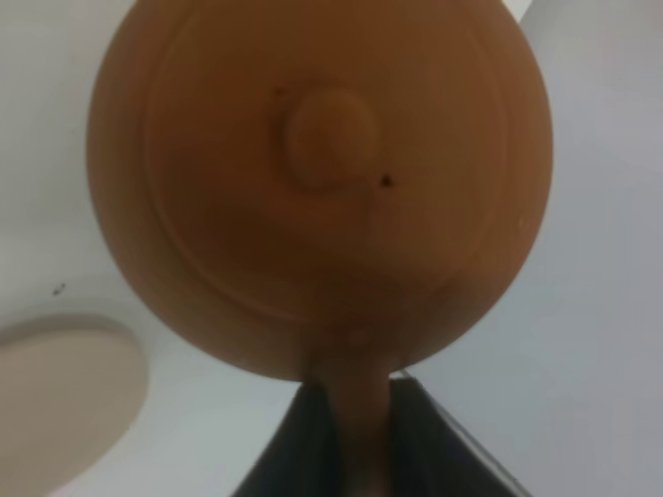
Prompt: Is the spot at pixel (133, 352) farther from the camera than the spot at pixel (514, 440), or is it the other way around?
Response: spot at pixel (514, 440)

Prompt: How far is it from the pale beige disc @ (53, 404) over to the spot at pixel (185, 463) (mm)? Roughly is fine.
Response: 135

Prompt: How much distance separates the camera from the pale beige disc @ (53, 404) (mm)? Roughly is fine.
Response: 262

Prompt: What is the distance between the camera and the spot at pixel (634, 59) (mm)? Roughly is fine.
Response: 348

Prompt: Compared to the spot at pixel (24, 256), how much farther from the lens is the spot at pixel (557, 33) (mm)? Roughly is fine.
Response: 155

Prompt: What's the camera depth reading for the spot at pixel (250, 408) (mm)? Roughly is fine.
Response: 393

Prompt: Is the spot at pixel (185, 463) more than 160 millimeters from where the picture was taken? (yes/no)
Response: yes

